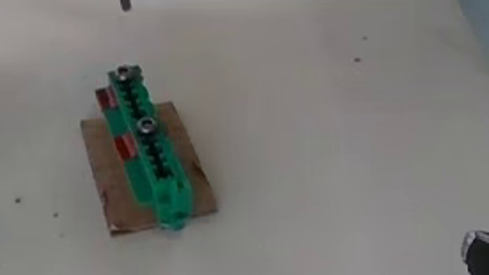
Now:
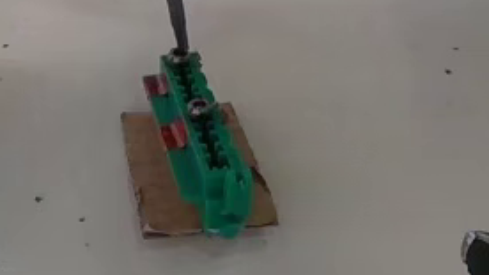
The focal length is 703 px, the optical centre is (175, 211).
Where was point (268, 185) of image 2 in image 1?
[207, 177]
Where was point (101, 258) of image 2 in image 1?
[74, 246]
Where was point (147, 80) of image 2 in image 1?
[99, 93]
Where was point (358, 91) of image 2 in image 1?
[281, 84]
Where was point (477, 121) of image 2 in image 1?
[380, 103]
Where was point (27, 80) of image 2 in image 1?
out of view
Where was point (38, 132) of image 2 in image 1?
[12, 142]
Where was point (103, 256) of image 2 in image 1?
[75, 244]
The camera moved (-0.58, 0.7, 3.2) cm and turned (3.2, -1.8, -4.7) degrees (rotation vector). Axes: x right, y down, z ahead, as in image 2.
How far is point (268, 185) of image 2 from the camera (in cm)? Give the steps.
In image 1: (207, 177)
Lens distortion: small
Without the rotation = (207, 177) rotated by (-3.2, 1.8, 4.7) degrees = (230, 220)
Disparity in x = 230 - 268 = -38 px
Pixels from centre = 230 - 175 = 55 px
Depth = (focal length × move right - pixels from centre × move ahead) / disparity = (703 × (-0.58) - 55 × 3.2) / (-38) = (-407.74 - 176) / (-38) = -583.74 / (-38) = 15.4 cm
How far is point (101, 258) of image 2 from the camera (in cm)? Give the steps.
In image 1: (74, 246)
Lens distortion: small
Without the rotation = (74, 246) rotated by (-3.2, 1.8, 4.7) degrees = (92, 278)
Disparity in y = 278 - 258 = 20 px
Pixels from centre = 278 - 211 = 67 px
Depth = (focal length × move down - pixels from centre × move ahead) / disparity = (703 × 0.7 - 67 × 3.2) / 20 = (492.1 - 214.4) / 20 = 277.7 / 20 = 13.9 cm
